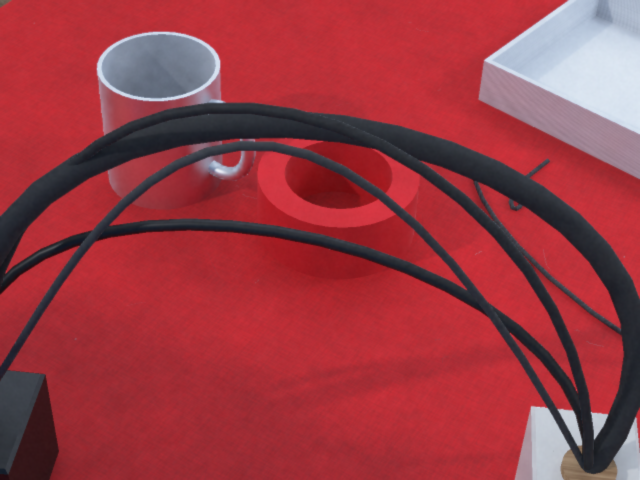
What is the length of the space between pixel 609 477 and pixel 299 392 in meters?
0.220

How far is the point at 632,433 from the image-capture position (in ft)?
2.175

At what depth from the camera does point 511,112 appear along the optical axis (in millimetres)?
1007

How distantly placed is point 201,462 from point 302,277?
0.172 meters

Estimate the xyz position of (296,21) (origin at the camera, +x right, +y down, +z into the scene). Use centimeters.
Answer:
(-2.1, -19.5, 110.4)

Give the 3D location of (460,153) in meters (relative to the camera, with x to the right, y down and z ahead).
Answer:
(0.066, -0.041, 0.584)

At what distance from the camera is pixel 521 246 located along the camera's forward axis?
0.886 m

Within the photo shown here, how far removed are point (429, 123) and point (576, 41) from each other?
0.183 m

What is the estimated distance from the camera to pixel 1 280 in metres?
0.628

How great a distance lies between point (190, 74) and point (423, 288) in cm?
24.0

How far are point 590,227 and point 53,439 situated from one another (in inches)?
13.18

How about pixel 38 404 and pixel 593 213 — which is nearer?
pixel 38 404

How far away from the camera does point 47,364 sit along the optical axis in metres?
0.793

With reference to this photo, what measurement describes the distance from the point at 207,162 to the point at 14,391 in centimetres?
27.4

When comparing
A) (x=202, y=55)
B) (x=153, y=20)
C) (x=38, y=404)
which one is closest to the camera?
(x=38, y=404)

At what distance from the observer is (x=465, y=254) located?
0.883m

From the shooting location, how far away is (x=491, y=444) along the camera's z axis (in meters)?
0.756

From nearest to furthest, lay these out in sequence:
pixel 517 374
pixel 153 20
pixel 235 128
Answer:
1. pixel 235 128
2. pixel 517 374
3. pixel 153 20

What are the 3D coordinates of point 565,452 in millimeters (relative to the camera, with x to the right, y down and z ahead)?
(129, 112, 652)

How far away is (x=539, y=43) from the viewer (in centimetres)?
105.5

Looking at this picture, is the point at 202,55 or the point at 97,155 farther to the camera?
the point at 202,55

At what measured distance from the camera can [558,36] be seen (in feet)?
3.539
